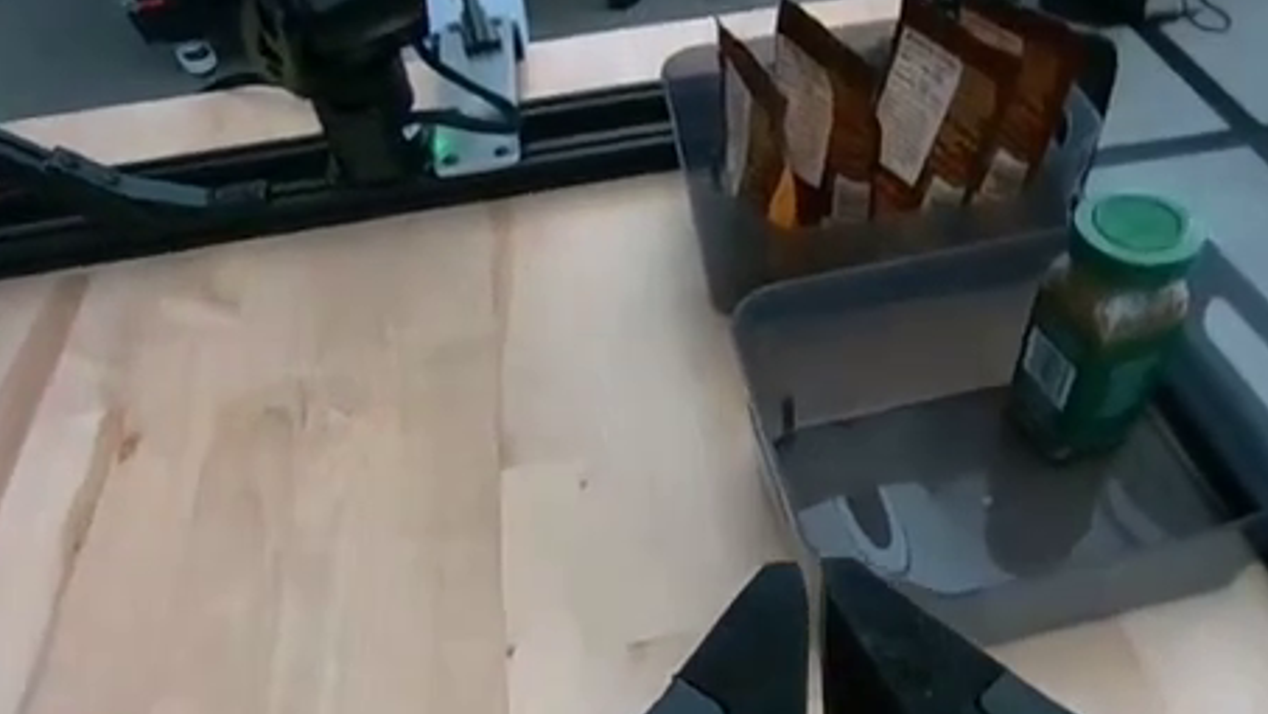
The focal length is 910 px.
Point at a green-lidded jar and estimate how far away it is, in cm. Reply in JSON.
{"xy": [1109, 312], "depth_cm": 33.1}
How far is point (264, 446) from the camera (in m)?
0.434
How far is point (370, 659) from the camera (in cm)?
35.7
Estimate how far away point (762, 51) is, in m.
0.468
